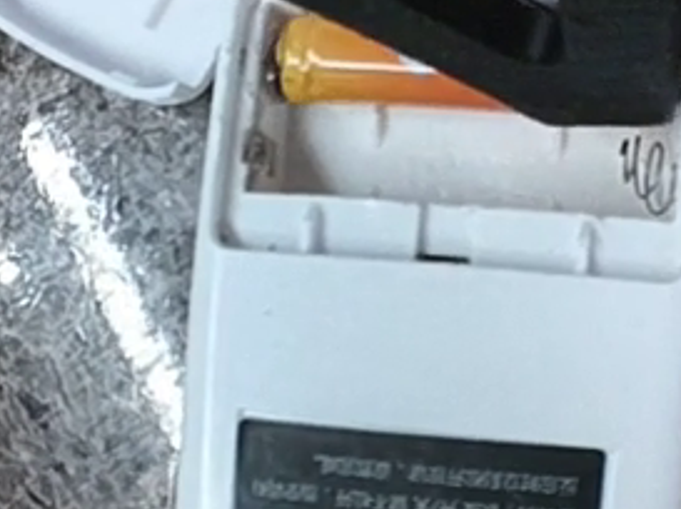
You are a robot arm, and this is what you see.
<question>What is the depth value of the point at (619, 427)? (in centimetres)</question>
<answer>7.7</answer>
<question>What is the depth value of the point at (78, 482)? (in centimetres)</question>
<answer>11.1</answer>
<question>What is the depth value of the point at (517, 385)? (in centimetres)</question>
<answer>8.0</answer>
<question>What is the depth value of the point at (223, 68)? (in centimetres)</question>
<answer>9.5</answer>
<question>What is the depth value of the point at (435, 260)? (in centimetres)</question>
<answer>8.5</answer>
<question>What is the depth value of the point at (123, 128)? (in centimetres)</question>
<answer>11.3</answer>
